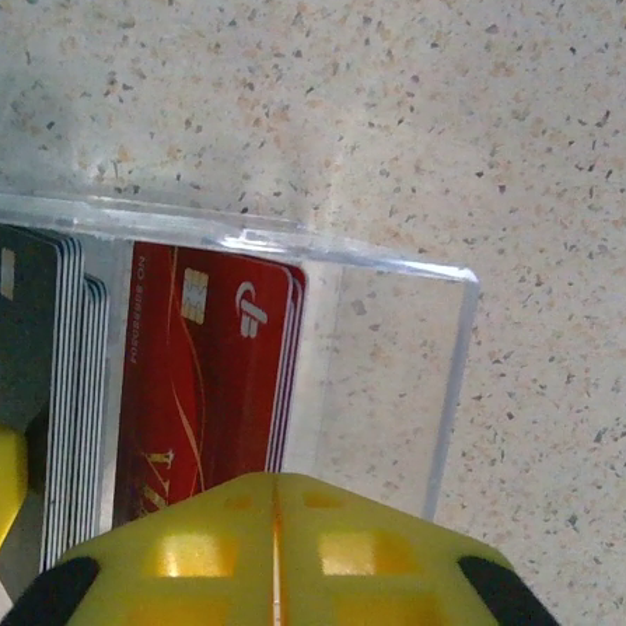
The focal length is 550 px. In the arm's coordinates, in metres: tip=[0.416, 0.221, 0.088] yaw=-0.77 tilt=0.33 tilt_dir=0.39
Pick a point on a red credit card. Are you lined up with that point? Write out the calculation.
Red credit card: at (213, 317)
Where the gripper would land: (266, 468)
Offset right in the picture ≈ -0.009 m
Offset up in the picture ≈ 0.027 m
Picture right, in the arm's axes = (cos(yaw), sin(yaw)) = (cos(-0.77), sin(-0.77)) = (0.718, -0.696)
Picture up, in the arm's axes = (-sin(yaw), cos(yaw)) = (0.696, 0.718)
Move = offset right * picture right + offset up * picture up = -0.009 * (0.718, -0.696) + 0.027 * (0.696, 0.718) = (0.012, 0.026) m
Goal = tip + move = (0.416, 0.221) + (0.012, 0.026) = (0.428, 0.247) m
Distance to move = sqrt(0.012^2 + 0.026^2) = 0.029 m
Lined up (within 0.02 m)? 0.029 >= 0.02, so no
